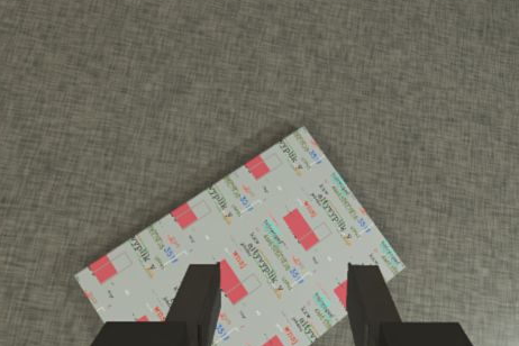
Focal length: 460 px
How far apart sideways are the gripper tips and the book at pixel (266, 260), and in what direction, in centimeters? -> Left: 1.6cm.
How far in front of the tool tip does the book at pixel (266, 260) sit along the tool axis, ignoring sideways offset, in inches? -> 8.5in.
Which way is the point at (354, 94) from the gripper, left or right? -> Right.
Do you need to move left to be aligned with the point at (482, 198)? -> No.
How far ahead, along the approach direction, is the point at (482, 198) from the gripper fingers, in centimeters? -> 28.0cm.
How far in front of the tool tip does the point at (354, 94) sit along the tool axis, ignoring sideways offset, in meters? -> 0.310m.
